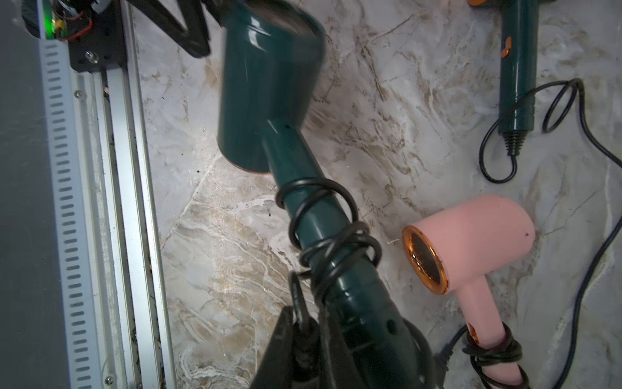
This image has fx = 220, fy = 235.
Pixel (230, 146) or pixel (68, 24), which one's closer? Of pixel (68, 24) and pixel (230, 146), the lower depth value goes to pixel (230, 146).
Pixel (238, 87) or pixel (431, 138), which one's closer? Of pixel (431, 138) and pixel (238, 87), the lower depth value goes to pixel (238, 87).
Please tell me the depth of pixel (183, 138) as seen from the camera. Pixel (183, 138) appears at a camera distance of 0.298 metres.
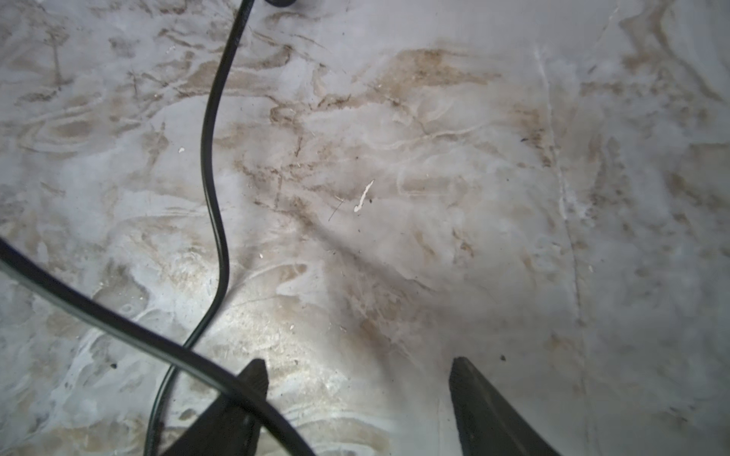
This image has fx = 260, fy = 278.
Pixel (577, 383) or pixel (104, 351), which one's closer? Of pixel (104, 351) and pixel (577, 383), the lower depth value goes to pixel (577, 383).
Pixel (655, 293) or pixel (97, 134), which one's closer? Of pixel (97, 134) and pixel (655, 293), the lower depth value goes to pixel (655, 293).
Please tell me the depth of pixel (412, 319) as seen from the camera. Pixel (412, 319) appears at a camera distance of 0.134 metres.
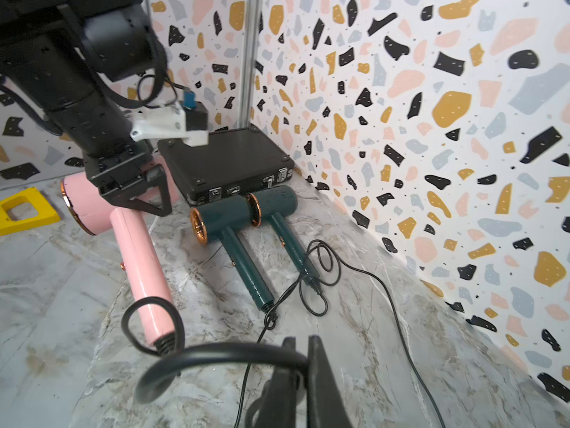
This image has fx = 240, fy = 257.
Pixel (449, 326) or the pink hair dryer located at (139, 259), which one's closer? Of the pink hair dryer located at (139, 259) and pixel (449, 326), the lower depth value goes to the pink hair dryer located at (139, 259).
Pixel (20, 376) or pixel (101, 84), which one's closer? Of pixel (101, 84) and pixel (20, 376), the lower depth value goes to pixel (101, 84).
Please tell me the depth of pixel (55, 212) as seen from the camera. Pixel (55, 212) appears at a camera distance of 0.477 metres.
